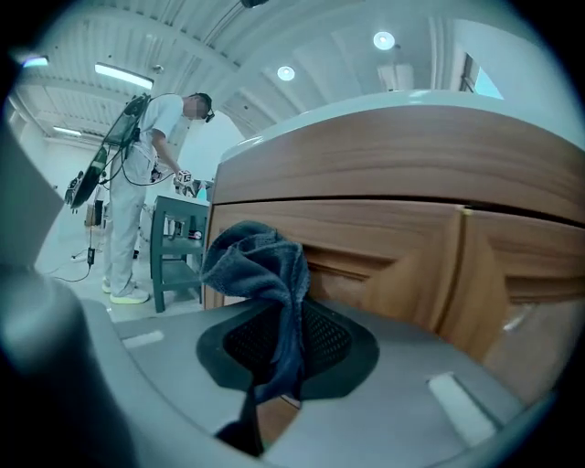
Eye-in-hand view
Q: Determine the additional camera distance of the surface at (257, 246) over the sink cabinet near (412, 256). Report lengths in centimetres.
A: 4.4
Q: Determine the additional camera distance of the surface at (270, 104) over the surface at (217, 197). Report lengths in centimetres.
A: 470.6
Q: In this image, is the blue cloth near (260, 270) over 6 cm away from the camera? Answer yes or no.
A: yes
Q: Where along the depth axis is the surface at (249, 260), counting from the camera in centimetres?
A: 10.2
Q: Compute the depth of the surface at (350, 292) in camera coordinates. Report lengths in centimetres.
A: 9.3
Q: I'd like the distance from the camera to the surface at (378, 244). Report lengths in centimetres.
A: 8.3
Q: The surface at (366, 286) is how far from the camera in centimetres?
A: 8.6
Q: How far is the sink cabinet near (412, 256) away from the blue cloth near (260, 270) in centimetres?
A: 10.6
